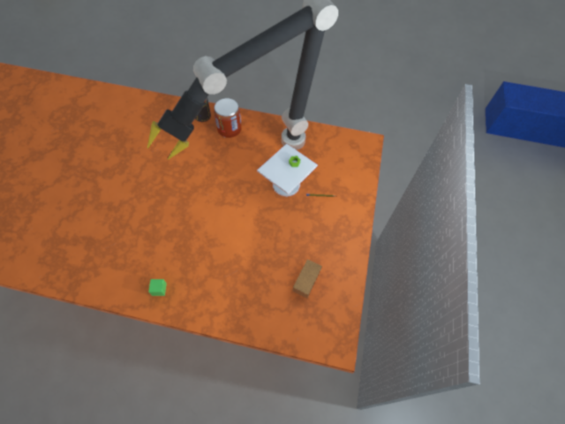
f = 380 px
Q1. hey which is further back, the box seen at (306, 278) or the jar seen at (228, 117)
A1. the jar

Q2. Given the cube seen at (157, 287) and the spot at (285, 138), return the one farther from the camera.
A2. the spot at (285, 138)

Q3. Measure the straight-line distance from the box seen at (306, 278) to the cube seen at (157, 287). In m, please. No need to be exact.
A3. 0.4 metres

Q4. Give the depth of the spot at (235, 110) relative to the camera. In m, please. No need to be exact.
A4. 1.3 metres

